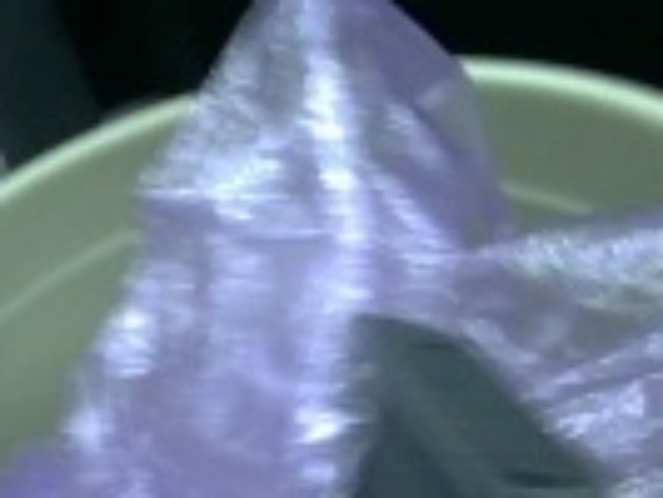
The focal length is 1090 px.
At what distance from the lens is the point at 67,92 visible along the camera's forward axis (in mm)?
1663

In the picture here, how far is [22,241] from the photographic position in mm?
300

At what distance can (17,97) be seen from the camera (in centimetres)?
161.7

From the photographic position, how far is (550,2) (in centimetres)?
127.0
